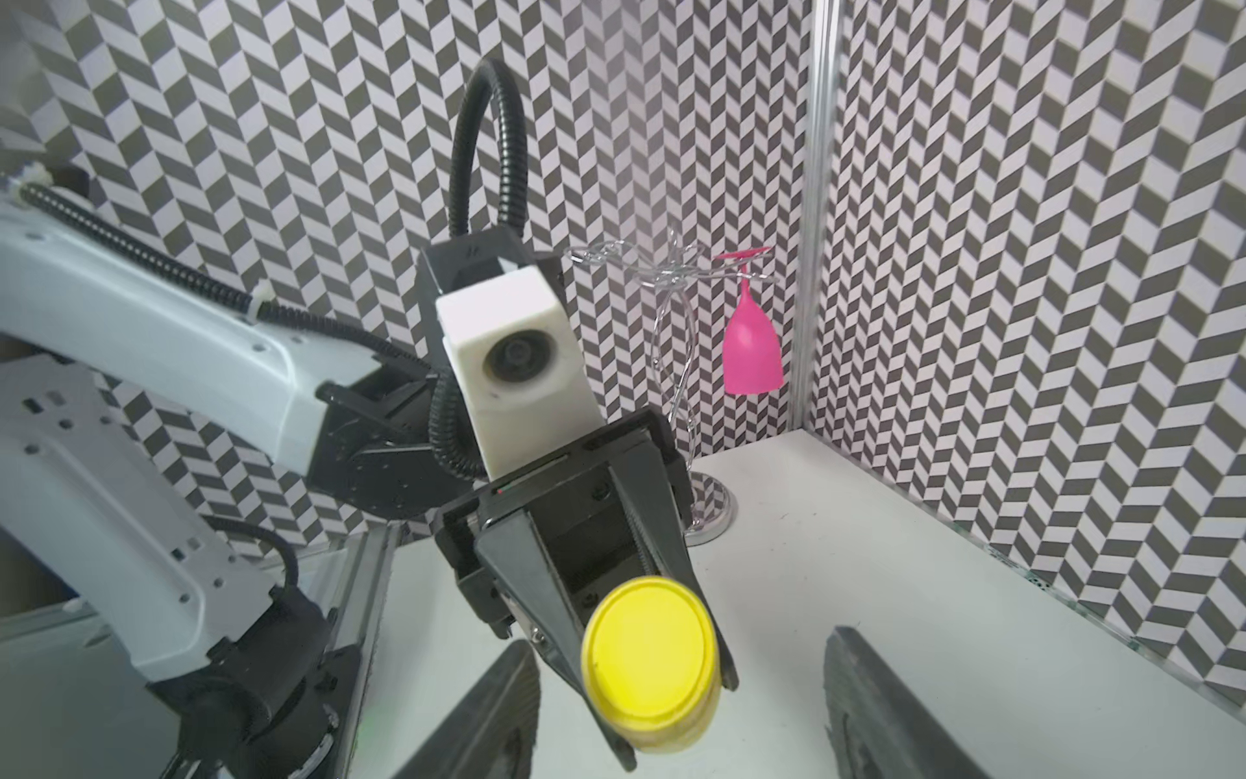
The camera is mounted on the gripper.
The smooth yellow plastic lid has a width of 0.033m.
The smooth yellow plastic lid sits 0.103m from the camera.
